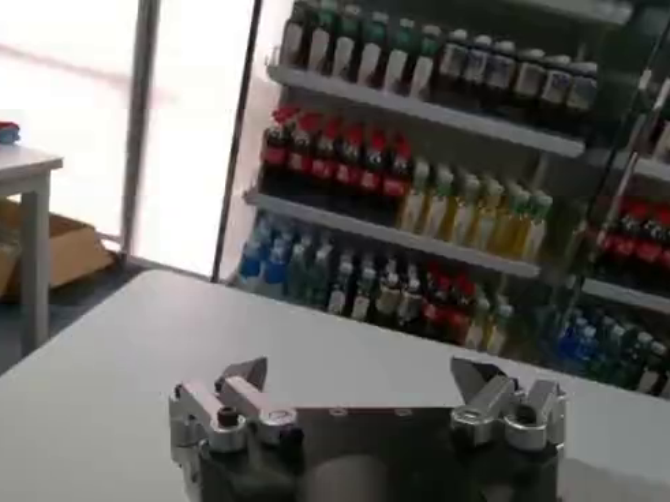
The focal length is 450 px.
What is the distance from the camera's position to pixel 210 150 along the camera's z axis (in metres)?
1.94

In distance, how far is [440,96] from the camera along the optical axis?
4.125 feet

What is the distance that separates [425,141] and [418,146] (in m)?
0.03

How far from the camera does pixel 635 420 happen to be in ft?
1.71

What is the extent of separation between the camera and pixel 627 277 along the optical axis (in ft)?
4.35

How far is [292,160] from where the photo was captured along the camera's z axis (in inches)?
50.89

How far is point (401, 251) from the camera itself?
61.53 inches

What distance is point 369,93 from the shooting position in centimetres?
122.4

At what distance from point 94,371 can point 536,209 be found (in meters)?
1.21

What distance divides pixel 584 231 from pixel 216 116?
1452 millimetres

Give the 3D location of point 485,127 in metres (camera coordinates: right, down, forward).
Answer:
(0.404, -0.332, 1.214)

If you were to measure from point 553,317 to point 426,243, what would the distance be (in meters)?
0.40

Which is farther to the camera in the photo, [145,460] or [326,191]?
[326,191]

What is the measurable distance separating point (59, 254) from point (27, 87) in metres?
0.80

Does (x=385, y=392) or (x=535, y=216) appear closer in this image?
(x=385, y=392)

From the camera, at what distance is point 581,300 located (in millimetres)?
1518

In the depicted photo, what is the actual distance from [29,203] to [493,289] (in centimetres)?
130.8

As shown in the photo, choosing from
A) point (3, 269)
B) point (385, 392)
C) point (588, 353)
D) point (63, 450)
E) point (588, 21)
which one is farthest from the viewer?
point (3, 269)

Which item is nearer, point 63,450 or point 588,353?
point 63,450

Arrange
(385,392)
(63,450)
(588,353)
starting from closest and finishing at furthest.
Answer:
(63,450), (385,392), (588,353)

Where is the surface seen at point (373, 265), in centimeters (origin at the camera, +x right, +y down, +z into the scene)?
(12.2, 4.6, 144.6)

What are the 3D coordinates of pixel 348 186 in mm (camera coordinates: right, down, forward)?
(39, -187, 1306)

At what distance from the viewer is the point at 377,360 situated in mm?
510
